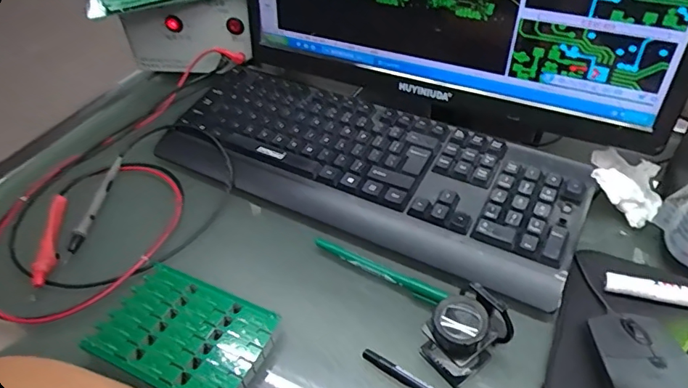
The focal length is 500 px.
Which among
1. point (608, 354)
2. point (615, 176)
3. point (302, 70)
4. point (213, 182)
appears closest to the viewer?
point (608, 354)

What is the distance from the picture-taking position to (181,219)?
0.50 m

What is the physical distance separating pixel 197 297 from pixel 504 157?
1.033 feet

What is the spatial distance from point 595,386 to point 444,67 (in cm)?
30.5

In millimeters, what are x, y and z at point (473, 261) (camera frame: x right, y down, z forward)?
(112, 59, 434)

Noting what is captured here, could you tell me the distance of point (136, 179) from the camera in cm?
54.1

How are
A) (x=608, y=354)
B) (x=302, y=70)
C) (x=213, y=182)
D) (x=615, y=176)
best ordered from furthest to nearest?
(x=302, y=70), (x=213, y=182), (x=615, y=176), (x=608, y=354)

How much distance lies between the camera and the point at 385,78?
1.781 feet

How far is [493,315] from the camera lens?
37.8 cm

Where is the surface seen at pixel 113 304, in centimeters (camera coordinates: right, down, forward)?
(-19.0, 9.1, 41.4)

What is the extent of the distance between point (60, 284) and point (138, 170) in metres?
0.16

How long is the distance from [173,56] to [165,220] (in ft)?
1.03

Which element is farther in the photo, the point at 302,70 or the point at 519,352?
the point at 302,70

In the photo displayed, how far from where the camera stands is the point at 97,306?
418 millimetres

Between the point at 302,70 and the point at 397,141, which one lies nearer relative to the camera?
the point at 397,141

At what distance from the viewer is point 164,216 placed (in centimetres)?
48.7

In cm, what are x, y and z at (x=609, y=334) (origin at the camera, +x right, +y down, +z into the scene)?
(19.4, 10.2, 36.6)

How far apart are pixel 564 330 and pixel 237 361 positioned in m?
0.25

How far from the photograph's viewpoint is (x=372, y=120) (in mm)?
549

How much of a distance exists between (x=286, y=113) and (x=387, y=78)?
0.12 m

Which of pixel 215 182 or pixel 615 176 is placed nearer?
pixel 615 176

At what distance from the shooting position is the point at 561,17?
0.43 m

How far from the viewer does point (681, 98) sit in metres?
0.41
